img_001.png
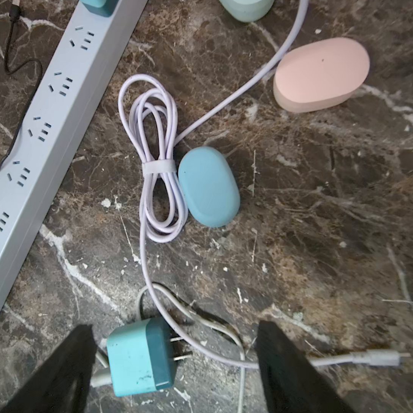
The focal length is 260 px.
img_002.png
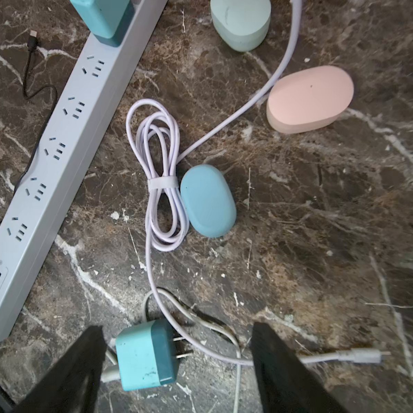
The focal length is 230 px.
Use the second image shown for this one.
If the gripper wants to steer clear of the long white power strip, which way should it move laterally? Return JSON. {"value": "right"}
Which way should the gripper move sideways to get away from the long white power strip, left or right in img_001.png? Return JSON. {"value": "right"}
